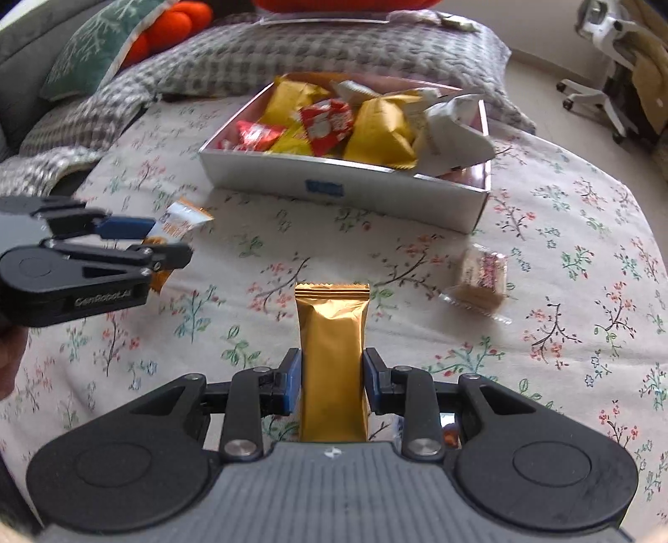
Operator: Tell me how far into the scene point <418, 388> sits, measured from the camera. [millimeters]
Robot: About 82 millimeters.
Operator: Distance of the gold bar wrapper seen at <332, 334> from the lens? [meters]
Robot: About 0.137 meters.
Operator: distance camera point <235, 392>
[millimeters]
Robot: About 78 millimeters.
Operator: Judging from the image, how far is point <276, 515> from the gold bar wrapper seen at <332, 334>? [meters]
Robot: About 0.100 meters.
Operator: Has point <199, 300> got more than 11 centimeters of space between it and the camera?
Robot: Yes.
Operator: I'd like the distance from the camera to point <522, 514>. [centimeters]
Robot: About 3.2 centimeters.
